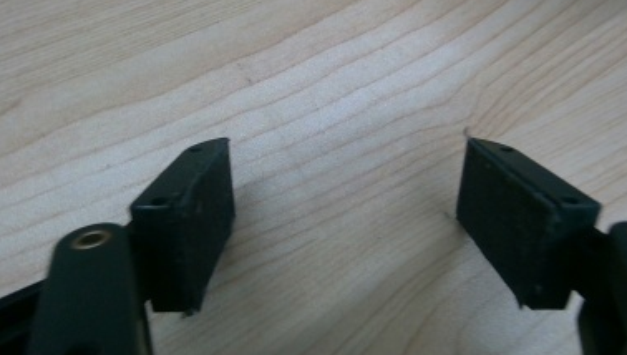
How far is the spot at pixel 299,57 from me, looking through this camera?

13 centimeters.

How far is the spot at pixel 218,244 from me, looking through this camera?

8 centimeters.

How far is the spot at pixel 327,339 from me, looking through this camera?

10 centimeters.

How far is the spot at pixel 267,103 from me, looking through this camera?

12 centimeters.

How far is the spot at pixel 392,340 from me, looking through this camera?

10 centimeters.

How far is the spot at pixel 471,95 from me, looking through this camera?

12 centimeters.

